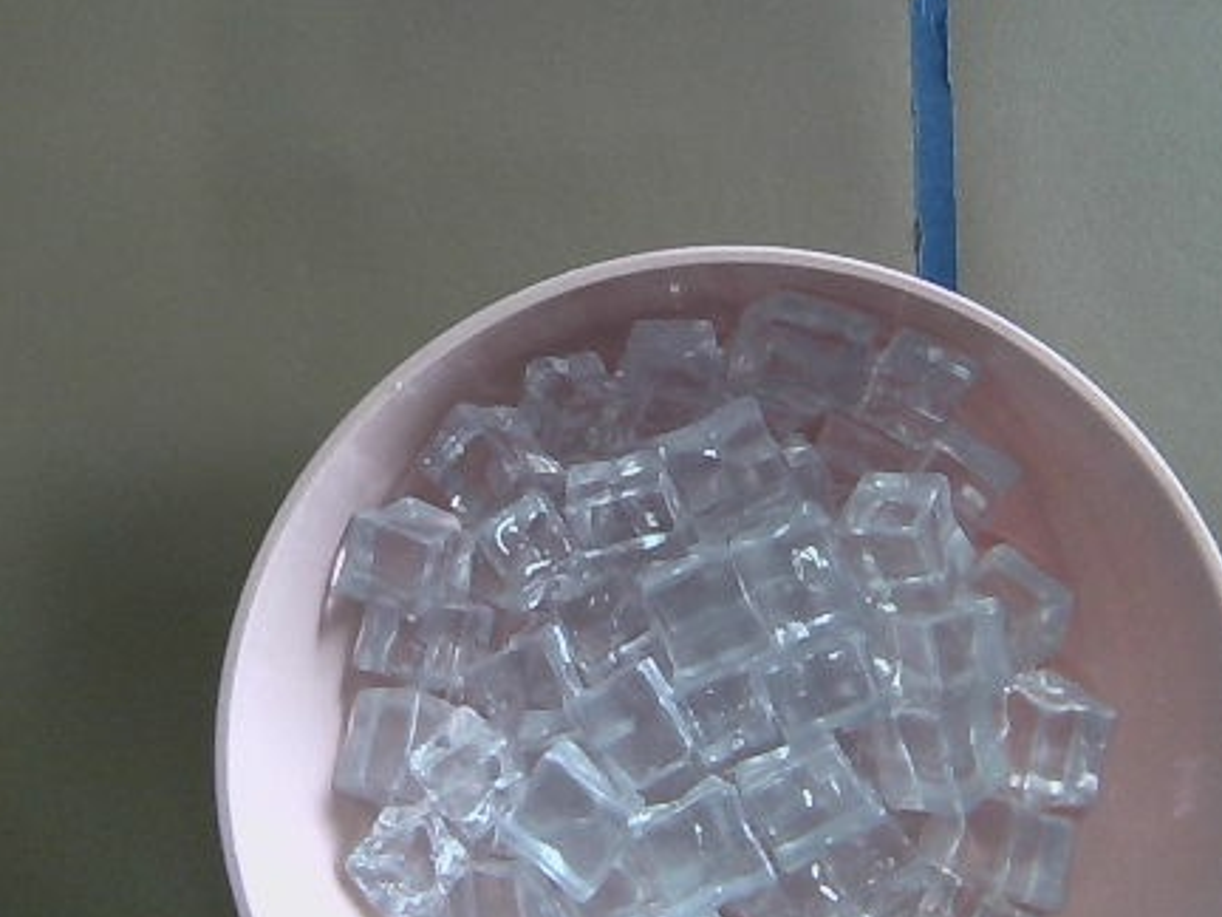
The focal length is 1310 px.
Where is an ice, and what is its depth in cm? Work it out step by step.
Position in the image: (411, 858)
Endpoints: (374, 907), (440, 819)
Span in the image = √((440 - 374)² + (907 - 819)²) = 110 px
Actual span ≈ 2.4 cm
Distance from the camera = focal length × actual span / span in the image = 1310 × 2.4 / 110 = 28.6 cm
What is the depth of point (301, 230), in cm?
35.8
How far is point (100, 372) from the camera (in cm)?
36.1
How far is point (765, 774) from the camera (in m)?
0.292
